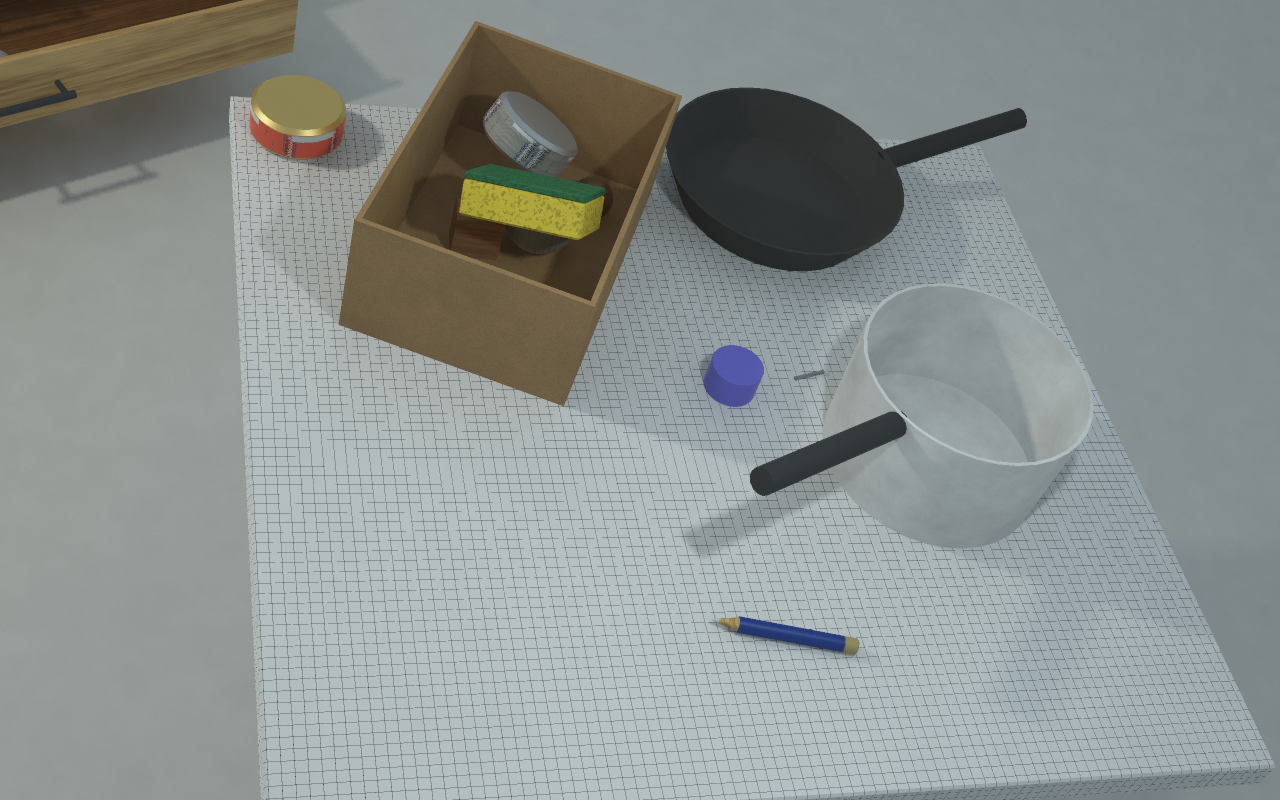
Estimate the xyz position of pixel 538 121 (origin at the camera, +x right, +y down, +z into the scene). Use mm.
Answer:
(-90, -246, 1446)

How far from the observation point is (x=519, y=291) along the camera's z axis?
4.228 feet

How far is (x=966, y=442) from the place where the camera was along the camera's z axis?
1.447m

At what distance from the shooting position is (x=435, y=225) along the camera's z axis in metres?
1.469

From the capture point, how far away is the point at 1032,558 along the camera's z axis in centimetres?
138.0

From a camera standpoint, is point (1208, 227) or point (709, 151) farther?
point (1208, 227)

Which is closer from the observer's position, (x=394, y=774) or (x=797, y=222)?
(x=394, y=774)

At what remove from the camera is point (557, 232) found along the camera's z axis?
135.5 centimetres

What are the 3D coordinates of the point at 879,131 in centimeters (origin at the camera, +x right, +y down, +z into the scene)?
(41.6, -46.7, 284.7)

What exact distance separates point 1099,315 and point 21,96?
5.440 feet

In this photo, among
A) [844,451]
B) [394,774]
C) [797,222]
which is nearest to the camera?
[394,774]

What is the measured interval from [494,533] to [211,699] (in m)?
0.716

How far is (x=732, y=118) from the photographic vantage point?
1.650 metres

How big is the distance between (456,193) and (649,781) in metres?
0.603

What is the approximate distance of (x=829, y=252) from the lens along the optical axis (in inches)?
61.96

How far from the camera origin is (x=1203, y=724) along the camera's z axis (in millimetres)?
1306

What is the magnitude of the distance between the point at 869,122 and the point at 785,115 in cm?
123.6
